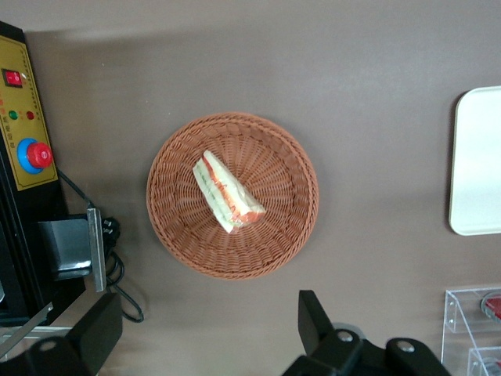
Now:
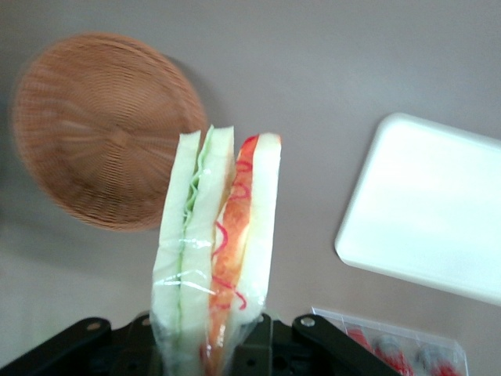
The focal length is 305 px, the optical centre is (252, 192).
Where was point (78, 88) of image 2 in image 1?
[187, 167]
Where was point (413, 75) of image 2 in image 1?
[473, 51]
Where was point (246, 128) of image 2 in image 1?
[338, 150]
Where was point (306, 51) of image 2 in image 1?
[370, 67]
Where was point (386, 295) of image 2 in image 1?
out of view
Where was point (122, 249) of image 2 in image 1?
[257, 293]
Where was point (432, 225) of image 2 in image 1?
out of view
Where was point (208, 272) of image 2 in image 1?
moved
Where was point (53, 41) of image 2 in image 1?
[157, 137]
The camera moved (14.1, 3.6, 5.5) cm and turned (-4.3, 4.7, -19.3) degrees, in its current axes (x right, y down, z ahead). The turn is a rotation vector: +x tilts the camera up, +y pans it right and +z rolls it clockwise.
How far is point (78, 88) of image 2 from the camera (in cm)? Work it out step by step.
Match in image 1: (187, 167)
Lens distortion: small
Corrected for the turn = (187, 167) rotated by (4.3, -4.7, 19.3) degrees = (176, 118)
Shift in x = 176 - 78 = 98 px
Pixels from centre = 176 - 252 = -76 px
Depth = (focal length × move right - pixels from centre × move ahead) / shift = (305 × 14.1 - (-76) × 5.5) / 98 = (4300.5 - (-418)) / 98 = 4718.5 / 98 = 48.1 cm
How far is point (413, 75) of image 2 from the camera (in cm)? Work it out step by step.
Match in image 1: (473, 51)
Lens distortion: small
Corrected for the turn = (473, 51) rotated by (4.3, -4.7, 19.3) degrees = (479, 108)
Shift in x = 479 - 413 = 66 px
Pixels from centre = 479 - 252 = 227 px
Depth = (focal length × move right - pixels from centre × move ahead) / shift = (305 × 14.1 - 227 × 5.5) / 66 = (4300.5 - 1248.5) / 66 = 3052 / 66 = 46.2 cm
